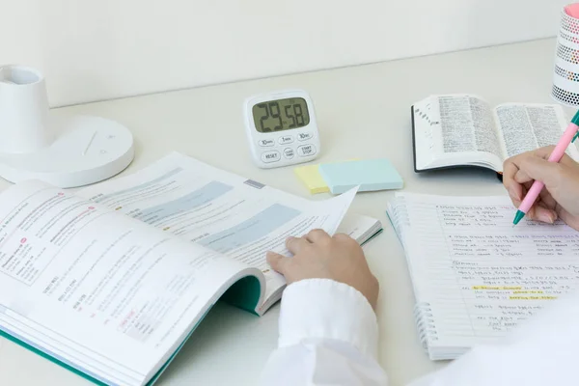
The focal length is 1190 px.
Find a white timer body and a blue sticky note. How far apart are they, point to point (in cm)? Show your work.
White timer body: pixel (282, 128), depth: about 110.8 cm
Blue sticky note: pixel (361, 176), depth: about 107.5 cm
Difference in the image plane: about 8.4 cm
Depth difference = 110.8 - 107.5 = 3.3 cm
Total distance = sqrt(difference in the image plane^2 + depth difference^2) = sqrt(8.4^2 + 3.3^2) = 9.0 cm
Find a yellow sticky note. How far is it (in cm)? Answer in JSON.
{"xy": [312, 179], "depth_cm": 107.8}
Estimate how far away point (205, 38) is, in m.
1.241
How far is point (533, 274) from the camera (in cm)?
93.2
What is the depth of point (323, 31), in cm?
128.9
